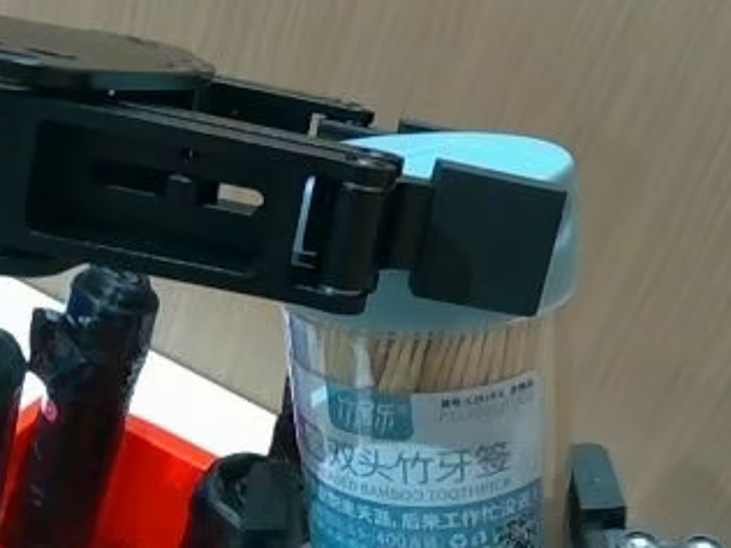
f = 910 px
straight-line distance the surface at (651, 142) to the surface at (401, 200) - 43.8 centimeters
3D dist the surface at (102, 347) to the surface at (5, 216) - 32.3 centimeters
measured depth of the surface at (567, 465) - 14.7 centimeters
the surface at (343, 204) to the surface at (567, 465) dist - 6.6 centimeters
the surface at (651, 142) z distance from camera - 51.3 centimeters
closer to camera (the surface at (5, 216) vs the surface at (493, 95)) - The surface at (5, 216)
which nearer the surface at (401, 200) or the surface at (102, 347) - The surface at (401, 200)
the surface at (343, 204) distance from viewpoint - 10.8 centimeters
